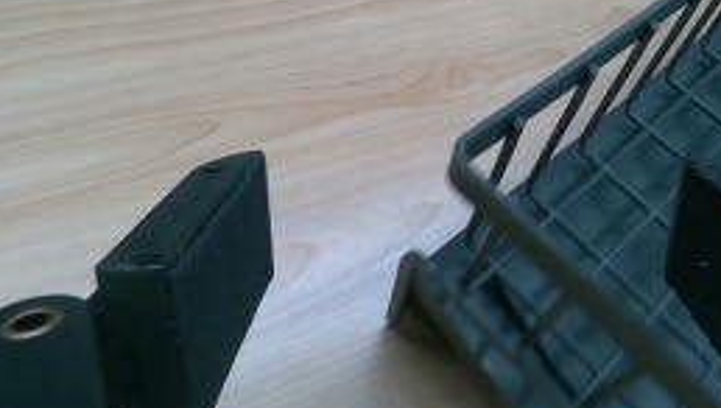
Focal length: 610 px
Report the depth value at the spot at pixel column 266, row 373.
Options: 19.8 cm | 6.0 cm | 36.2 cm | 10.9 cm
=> 19.8 cm
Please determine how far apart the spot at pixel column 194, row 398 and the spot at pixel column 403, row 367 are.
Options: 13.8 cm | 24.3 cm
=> 13.8 cm
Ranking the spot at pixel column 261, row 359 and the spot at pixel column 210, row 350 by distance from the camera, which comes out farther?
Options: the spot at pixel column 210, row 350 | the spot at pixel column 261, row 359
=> the spot at pixel column 261, row 359
